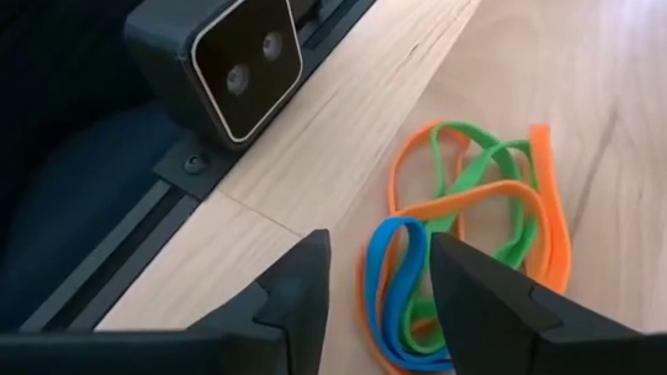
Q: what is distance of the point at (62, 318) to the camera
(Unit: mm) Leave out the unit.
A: 121
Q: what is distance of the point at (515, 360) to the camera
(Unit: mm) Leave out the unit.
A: 64
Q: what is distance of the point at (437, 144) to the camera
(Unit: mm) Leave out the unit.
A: 142
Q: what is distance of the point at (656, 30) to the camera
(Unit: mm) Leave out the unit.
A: 170
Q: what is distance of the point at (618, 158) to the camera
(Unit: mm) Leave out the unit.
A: 138
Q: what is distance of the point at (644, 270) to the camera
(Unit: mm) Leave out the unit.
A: 118
